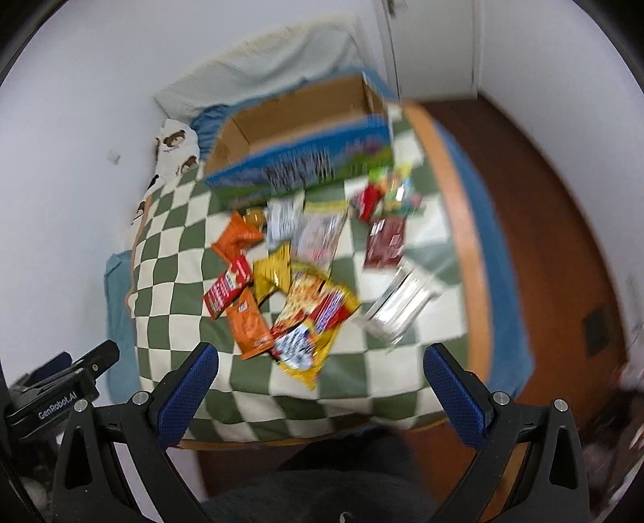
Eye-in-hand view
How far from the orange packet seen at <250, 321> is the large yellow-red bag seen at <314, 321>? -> 4.3in.
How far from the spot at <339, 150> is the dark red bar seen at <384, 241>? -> 6.2in.
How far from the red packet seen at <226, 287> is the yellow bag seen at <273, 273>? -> 3.8in.
